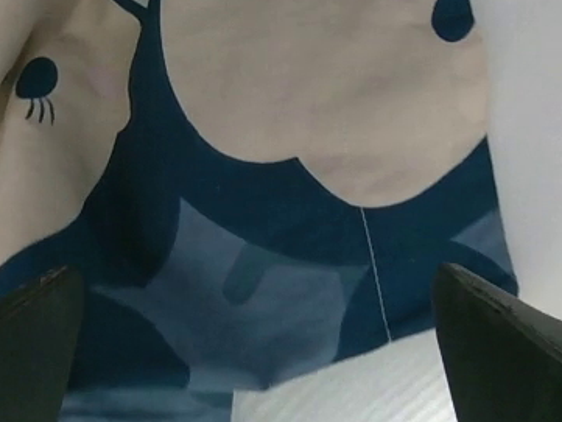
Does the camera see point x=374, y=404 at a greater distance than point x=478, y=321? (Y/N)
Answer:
Y
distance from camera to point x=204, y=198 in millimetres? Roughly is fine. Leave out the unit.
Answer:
191
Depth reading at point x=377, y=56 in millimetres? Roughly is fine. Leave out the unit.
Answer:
206
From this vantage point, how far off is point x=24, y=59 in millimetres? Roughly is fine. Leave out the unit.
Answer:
187
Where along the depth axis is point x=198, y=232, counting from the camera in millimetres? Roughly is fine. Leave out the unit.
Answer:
191
